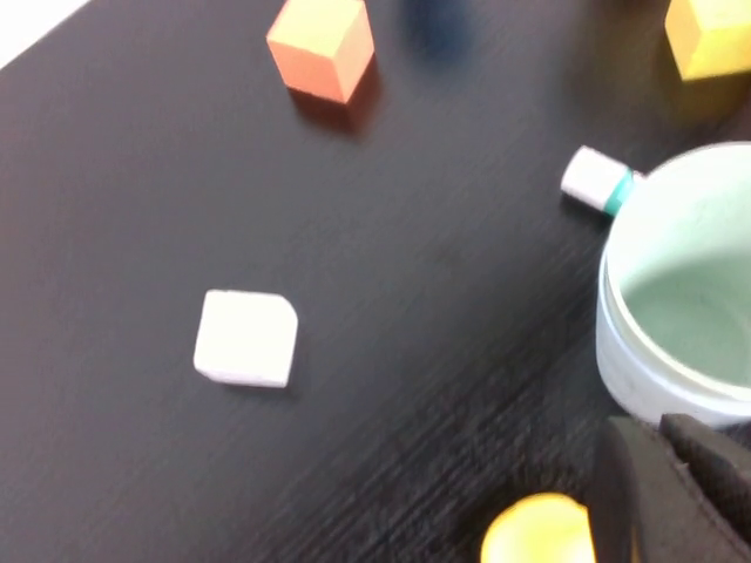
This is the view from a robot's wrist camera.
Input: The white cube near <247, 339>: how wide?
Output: 4.2 centimetres wide.
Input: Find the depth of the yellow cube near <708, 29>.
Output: Maybe 31.7 centimetres.
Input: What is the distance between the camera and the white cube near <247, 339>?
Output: It's about 31.3 centimetres away.
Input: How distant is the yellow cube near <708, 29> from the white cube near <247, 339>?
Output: It's about 24.4 centimetres.
